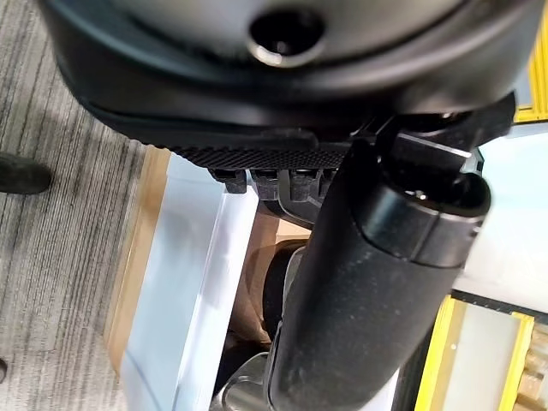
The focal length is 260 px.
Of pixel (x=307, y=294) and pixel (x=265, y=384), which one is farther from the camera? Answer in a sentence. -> Of pixel (x=265, y=384) and pixel (x=307, y=294), the more distant from the viewpoint is pixel (x=265, y=384).
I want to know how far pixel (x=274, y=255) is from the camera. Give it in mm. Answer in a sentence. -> From the viewpoint of this photo, pixel (x=274, y=255) is 365mm away.
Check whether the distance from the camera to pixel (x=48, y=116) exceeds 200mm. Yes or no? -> yes
